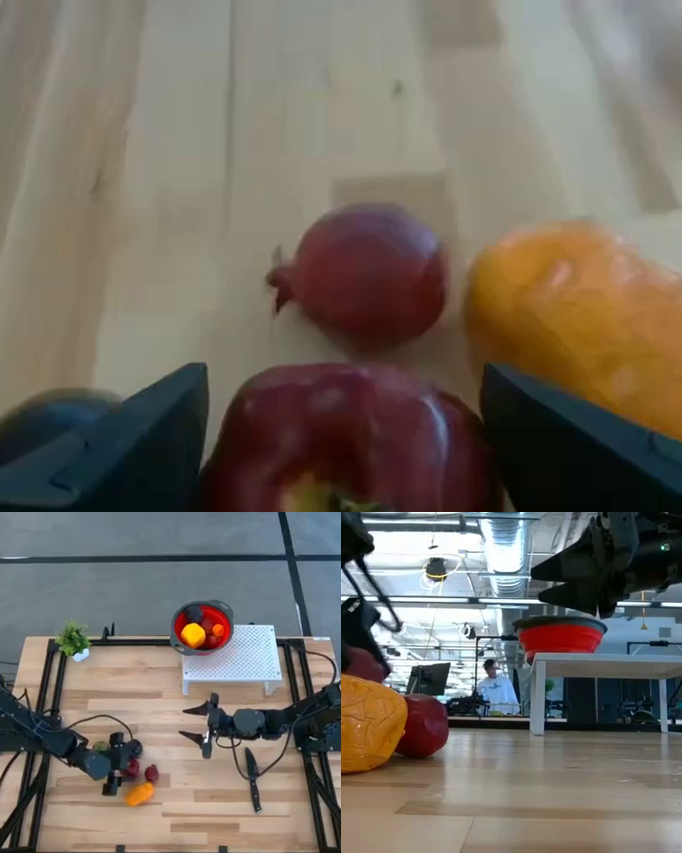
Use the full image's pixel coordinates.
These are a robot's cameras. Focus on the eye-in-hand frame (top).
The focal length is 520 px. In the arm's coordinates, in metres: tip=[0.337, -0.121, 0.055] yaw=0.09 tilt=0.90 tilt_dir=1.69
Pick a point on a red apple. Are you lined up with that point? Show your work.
Red apple: pixel (342, 469)
Going straight down, the gripper lands at: (354, 387)
Offset right in the image ~ -0.004 m
Offset up in the image ~ -0.020 m
Image right, in the arm's axes = (cos(yaw), sin(yaw)) = (cos(0.09), sin(0.09)) = (0.996, 0.090)
Image up, in the arm's axes = (-sin(yaw), cos(yaw)) = (-0.090, 0.996)
Move = offset right * image right + offset up * image up = -0.004 * (0.996, 0.090) + (-0.020) * (-0.090, 0.996) = (-0.002, -0.020) m
Goal = tip + move = (0.337, -0.121) + (-0.002, -0.020) = (0.335, -0.141) m
Length of the move = sqrt((-0.002)**2 + (-0.020)**2) = 0.02010 m
Lined up (within 0.02 m)? 0.02010 >= 0.02, so no
